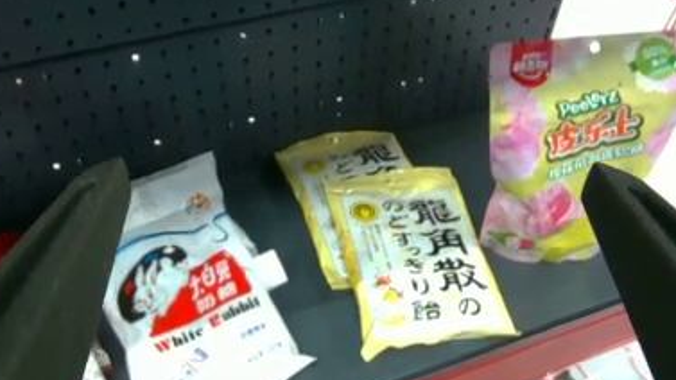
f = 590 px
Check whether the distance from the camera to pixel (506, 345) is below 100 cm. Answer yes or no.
Yes.
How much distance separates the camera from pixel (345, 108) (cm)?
64.3
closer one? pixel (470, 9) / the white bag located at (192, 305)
white bag located at (192, 305)
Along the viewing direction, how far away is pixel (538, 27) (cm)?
67.6
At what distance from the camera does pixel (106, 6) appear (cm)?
47.8
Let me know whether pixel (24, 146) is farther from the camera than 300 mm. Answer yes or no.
Yes.
